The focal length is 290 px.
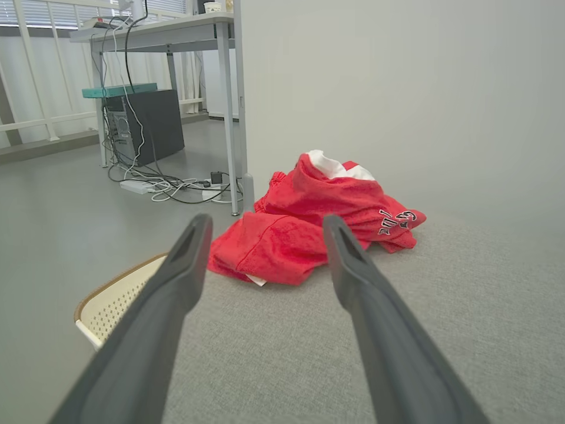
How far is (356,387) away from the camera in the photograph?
230 mm

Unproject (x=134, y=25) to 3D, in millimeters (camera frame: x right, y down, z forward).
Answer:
(-625, -791, 1158)

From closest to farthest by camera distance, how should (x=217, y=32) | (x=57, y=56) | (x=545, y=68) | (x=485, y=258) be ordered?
1. (x=485, y=258)
2. (x=545, y=68)
3. (x=217, y=32)
4. (x=57, y=56)

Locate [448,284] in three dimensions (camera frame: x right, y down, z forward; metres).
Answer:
(0.183, 0.080, 0.320)

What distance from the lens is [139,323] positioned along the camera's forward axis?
65 millimetres

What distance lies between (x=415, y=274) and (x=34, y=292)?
42.83 inches

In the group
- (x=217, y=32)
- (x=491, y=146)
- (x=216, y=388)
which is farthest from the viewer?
(x=217, y=32)

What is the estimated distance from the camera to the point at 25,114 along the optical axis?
2.100 meters

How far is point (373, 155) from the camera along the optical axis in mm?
805

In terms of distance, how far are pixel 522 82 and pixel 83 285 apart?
1278 mm

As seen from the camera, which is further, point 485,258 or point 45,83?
point 45,83

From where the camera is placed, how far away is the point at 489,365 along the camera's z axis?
9.24 inches

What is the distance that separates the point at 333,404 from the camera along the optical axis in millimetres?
220

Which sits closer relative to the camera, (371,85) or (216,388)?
(216,388)

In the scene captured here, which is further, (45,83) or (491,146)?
(45,83)

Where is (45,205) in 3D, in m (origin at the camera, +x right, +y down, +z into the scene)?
(-1.222, -0.030, 1.424)

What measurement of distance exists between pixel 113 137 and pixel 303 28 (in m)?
1.589

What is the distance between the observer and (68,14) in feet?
6.743

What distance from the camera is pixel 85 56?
2.283 m

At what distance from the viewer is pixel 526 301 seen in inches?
11.49

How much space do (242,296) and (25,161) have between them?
275.8 centimetres

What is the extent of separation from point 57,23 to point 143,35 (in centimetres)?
152.0

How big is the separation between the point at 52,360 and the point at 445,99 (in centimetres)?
110.9
